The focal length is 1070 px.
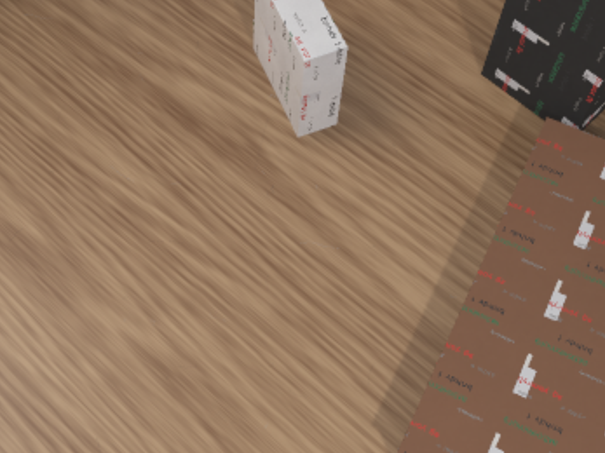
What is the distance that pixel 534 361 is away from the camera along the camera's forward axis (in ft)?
2.081

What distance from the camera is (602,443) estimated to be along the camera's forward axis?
616mm

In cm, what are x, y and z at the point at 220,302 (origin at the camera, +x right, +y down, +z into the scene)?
(-5.1, 4.7, 67.2)

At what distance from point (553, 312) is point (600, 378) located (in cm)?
4.4

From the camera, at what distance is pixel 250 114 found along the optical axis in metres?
0.735

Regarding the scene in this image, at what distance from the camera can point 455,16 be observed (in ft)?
2.559

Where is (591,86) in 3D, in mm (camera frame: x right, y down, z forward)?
(175, -87, 684)

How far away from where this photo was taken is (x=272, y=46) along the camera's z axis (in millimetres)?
706

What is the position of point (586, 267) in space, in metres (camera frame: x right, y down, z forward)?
(0.164, 0.023, 0.662)

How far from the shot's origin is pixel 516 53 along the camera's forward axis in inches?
28.08

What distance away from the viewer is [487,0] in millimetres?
787

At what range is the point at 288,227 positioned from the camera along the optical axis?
0.698m

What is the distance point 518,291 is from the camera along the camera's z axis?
653mm
